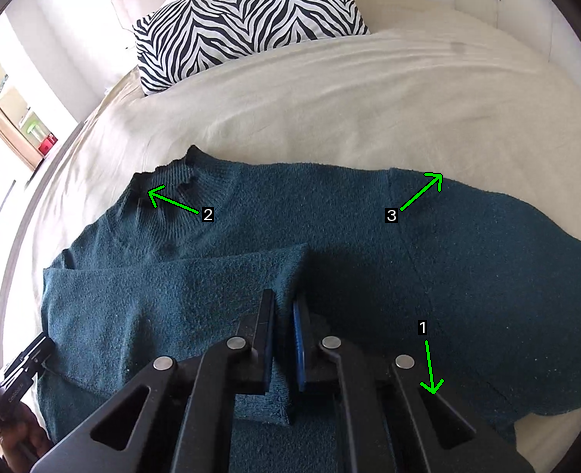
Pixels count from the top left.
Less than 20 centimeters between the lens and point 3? Yes
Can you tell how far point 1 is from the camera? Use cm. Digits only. 5.1
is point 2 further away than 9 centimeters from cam Yes
